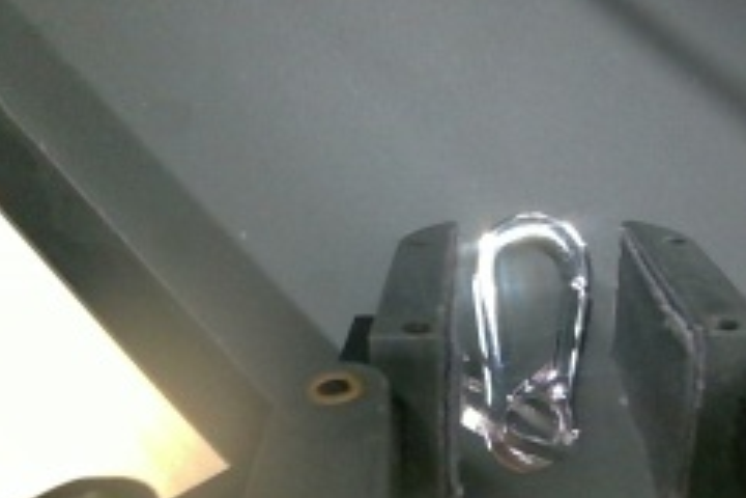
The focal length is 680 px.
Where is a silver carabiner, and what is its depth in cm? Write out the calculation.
Pixel: (523, 424)
Edge pixels: (518, 471), (537, 213)
Apparent size = √((537 - 518)² + (471 - 213)²) = 259 px
Real size ≈ 4.9 cm
Depth = focal length · real size / apparent size = 680 · 4.9 / 259 = 12.9 cm
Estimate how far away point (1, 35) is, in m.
0.15
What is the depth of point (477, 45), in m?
0.14
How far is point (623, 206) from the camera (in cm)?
13.8
